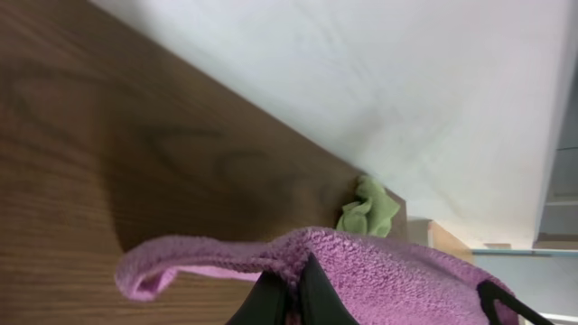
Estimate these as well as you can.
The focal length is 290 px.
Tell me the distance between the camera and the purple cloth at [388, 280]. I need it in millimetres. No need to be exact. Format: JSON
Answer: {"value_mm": 149}
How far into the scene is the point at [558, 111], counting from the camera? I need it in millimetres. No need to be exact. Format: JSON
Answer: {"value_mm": 440}
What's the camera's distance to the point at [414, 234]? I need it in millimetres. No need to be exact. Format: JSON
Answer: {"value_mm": 1277}
